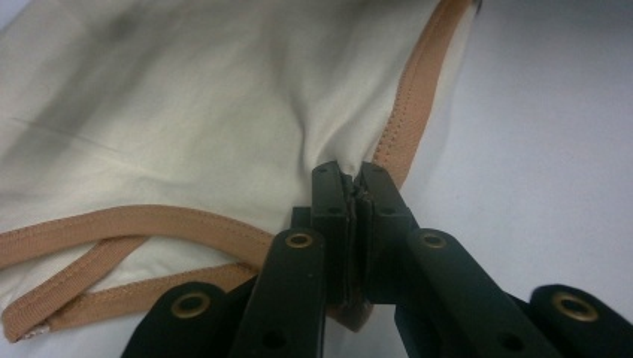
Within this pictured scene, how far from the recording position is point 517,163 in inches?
4.67

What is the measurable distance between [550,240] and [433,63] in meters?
0.083

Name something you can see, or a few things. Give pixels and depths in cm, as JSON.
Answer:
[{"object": "cloth", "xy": [187, 112], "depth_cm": 13.4}]

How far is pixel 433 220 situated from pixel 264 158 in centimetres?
6.3

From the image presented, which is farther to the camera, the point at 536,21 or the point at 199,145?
the point at 536,21

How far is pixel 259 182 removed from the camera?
111 millimetres

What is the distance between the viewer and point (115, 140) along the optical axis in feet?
0.425

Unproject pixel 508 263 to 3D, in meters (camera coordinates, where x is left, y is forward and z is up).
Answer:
(-0.062, 0.104, -0.027)

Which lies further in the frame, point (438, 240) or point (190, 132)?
point (190, 132)

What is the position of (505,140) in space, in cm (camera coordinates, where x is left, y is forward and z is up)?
(-7.2, 12.3, 1.5)

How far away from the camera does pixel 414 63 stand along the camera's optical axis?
0.131m

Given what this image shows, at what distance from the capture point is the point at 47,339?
0.093 metres

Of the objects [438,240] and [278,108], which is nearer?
[438,240]

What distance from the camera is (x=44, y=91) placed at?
0.154 metres

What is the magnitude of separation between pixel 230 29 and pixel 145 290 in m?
0.128

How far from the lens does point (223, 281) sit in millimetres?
96

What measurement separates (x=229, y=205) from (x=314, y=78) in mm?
67

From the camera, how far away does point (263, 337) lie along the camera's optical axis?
49 mm
